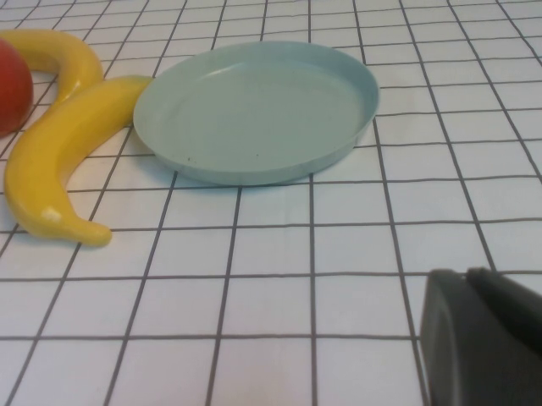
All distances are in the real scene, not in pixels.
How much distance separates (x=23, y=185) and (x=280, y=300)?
172 millimetres

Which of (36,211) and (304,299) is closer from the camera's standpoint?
(304,299)

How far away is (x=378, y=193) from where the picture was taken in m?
0.333

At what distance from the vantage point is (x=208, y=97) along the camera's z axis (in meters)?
0.428

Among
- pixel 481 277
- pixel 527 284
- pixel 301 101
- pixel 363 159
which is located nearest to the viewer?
pixel 481 277

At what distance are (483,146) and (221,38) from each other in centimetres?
28.6

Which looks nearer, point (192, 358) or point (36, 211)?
point (192, 358)

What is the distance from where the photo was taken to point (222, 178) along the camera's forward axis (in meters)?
0.336

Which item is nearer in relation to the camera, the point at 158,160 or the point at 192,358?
the point at 192,358

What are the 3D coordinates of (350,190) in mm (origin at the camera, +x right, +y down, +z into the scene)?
(57, -12, 337)

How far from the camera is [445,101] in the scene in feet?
1.333

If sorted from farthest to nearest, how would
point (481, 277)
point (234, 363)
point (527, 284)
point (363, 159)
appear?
1. point (363, 159)
2. point (527, 284)
3. point (234, 363)
4. point (481, 277)

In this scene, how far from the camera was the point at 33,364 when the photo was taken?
0.840 feet

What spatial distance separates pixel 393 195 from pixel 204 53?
222mm

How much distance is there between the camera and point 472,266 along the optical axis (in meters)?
0.284

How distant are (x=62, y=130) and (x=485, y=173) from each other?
286 millimetres

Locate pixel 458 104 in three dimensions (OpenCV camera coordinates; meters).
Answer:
(0.152, -0.082, 0.402)

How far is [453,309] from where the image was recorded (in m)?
0.094

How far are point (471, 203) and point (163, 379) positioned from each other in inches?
8.30

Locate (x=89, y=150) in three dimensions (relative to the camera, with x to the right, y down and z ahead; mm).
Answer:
(-129, -43, 380)

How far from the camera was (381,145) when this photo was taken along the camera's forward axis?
0.370 meters

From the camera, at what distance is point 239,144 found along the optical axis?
377 millimetres

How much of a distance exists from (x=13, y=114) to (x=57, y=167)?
102 millimetres
